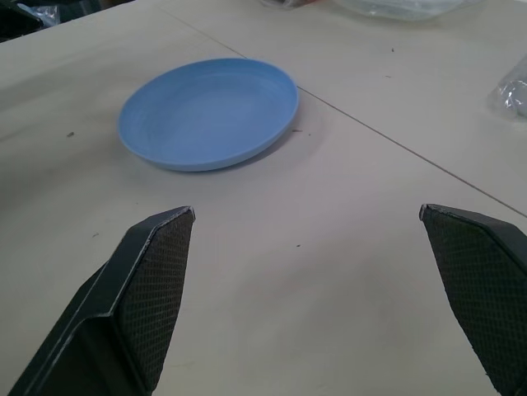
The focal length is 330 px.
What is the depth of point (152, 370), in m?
0.07
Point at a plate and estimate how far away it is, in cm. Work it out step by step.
Position in the image: (207, 115)
Opposite edges: (119, 133), (298, 97)
Apparent span = sqrt((298 - 119)^2 + (133 - 97)^2) = 183 px
Physical span: about 19.5 cm
Depth = focal length * physical span / apparent span = 330 * 19.5 / 183 = 35.2 cm
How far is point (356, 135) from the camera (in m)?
0.34
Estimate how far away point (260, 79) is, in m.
0.40
